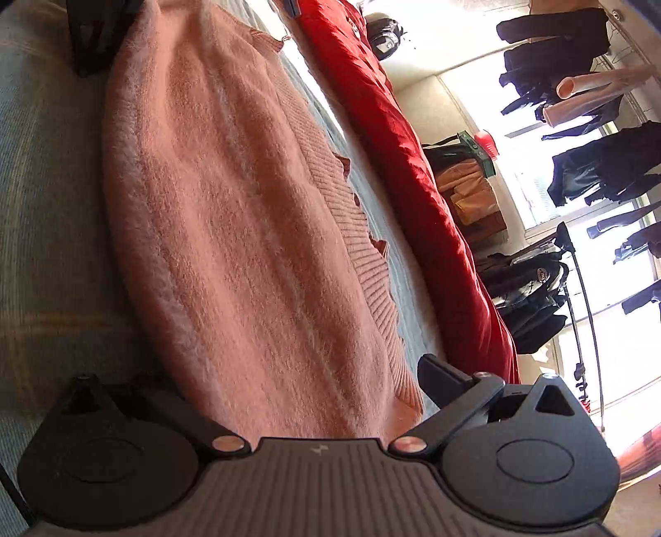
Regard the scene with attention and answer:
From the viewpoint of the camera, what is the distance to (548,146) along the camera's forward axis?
67.45 inches

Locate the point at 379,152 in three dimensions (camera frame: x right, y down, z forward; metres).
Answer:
(0.133, -0.296, 0.642)

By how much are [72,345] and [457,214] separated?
1812mm

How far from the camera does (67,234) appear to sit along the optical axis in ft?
0.276

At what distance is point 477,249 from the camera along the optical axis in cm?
174.3

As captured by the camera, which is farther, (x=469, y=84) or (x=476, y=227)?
(x=469, y=84)

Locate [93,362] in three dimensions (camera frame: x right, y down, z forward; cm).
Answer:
(-7.5, 2.6, 7.9)

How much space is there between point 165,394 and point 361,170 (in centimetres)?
51.2

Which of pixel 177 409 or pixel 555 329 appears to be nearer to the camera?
pixel 177 409

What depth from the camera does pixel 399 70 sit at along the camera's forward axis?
2006 millimetres

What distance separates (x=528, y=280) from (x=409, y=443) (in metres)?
1.480

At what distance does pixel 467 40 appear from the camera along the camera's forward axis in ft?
5.590

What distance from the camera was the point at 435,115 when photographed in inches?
85.78

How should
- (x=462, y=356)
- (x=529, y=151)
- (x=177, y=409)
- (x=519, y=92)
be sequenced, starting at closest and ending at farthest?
(x=177, y=409) → (x=462, y=356) → (x=519, y=92) → (x=529, y=151)

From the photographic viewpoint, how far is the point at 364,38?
37.14 inches

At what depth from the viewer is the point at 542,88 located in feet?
4.339

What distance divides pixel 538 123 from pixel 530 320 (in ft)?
5.132
